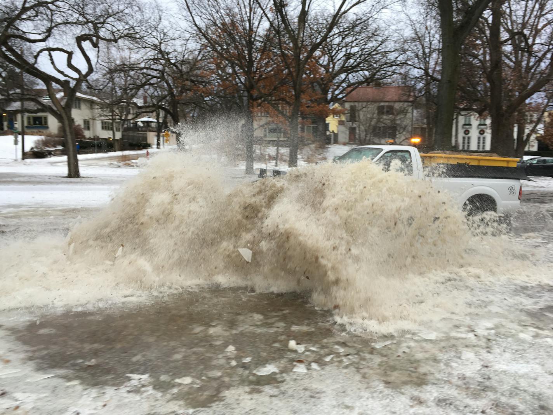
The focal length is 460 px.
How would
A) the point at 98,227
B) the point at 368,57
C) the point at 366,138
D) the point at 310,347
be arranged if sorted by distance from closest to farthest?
1. the point at 310,347
2. the point at 98,227
3. the point at 368,57
4. the point at 366,138

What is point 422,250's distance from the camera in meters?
6.18

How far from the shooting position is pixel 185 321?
4.46 meters

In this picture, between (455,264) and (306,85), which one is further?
(306,85)

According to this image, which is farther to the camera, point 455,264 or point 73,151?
point 73,151

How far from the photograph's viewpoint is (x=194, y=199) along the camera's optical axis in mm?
6070

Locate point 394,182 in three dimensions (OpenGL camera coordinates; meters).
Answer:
(1.49, 0.31, -5.82)

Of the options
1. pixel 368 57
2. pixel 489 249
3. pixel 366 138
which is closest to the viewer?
pixel 489 249

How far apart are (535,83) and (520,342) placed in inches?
882

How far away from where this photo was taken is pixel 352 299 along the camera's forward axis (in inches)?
191

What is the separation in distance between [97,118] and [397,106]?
4348 centimetres

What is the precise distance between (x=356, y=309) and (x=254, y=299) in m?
1.18

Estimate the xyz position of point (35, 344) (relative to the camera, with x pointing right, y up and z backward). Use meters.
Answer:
(-2.03, -1.16, -3.87)

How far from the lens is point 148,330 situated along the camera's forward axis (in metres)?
4.21

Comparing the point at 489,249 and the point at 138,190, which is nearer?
the point at 138,190

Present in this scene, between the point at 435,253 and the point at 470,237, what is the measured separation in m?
0.60

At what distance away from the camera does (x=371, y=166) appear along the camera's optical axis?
233 inches

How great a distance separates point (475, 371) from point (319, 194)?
283 cm

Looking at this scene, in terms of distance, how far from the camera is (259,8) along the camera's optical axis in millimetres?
19766

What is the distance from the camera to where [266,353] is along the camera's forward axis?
12.4 feet

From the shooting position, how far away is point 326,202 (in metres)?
5.51

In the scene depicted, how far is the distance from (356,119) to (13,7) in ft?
112

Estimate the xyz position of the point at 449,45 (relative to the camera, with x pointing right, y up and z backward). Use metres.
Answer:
(6.19, 5.81, -16.45)
